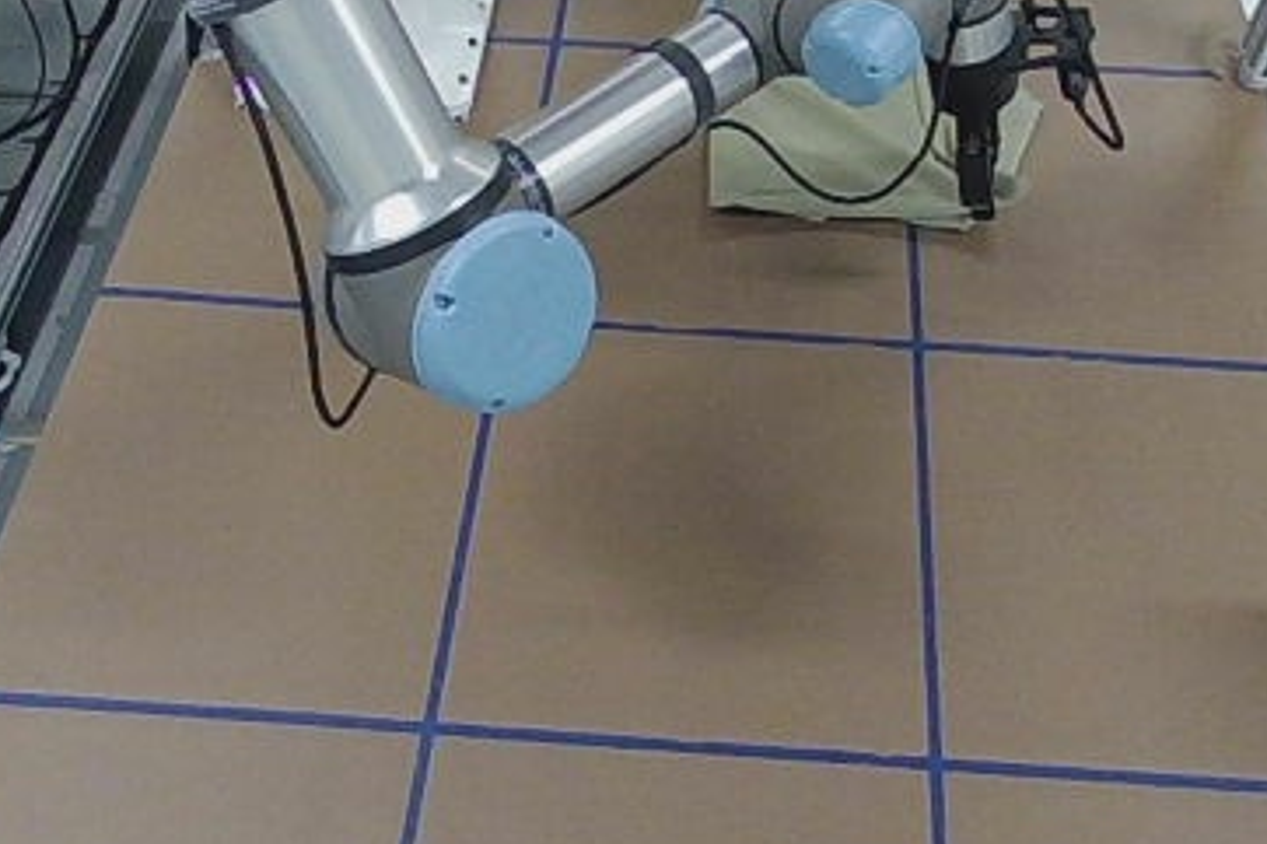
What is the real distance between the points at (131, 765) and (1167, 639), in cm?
83.4
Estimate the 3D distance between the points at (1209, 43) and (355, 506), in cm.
106.8
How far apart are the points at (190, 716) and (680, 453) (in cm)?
45.7
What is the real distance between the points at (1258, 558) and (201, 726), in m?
0.884
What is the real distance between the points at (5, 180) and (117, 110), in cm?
30.1
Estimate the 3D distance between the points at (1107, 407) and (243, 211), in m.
0.877
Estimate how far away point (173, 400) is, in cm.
119.2
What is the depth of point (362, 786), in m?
0.995
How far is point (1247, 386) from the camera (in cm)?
120.5
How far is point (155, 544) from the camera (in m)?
1.111
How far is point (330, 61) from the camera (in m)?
0.664
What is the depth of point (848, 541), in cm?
111.6
